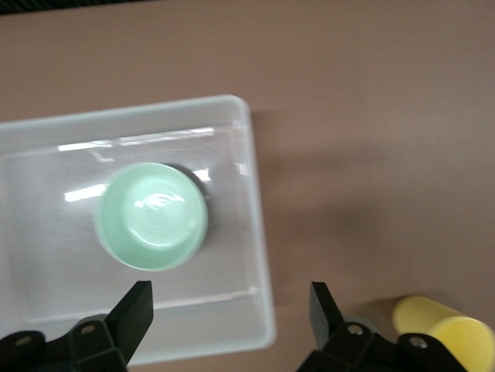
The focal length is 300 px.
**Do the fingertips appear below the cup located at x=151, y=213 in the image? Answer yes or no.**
Yes.

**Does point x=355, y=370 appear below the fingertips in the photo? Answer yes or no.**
Yes.

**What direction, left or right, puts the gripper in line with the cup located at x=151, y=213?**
Left.

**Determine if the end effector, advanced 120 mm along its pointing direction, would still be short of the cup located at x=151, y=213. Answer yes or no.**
Yes.

